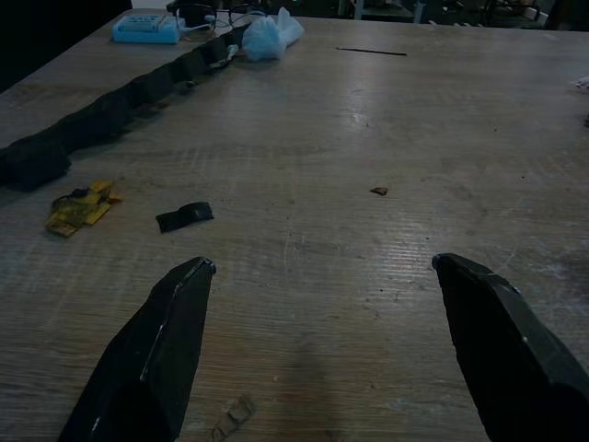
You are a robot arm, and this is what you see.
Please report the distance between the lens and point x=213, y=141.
29.8 centimeters
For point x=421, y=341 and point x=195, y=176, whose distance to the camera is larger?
point x=195, y=176
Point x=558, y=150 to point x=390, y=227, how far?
19.9 centimeters
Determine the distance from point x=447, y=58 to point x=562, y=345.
54.4 centimeters
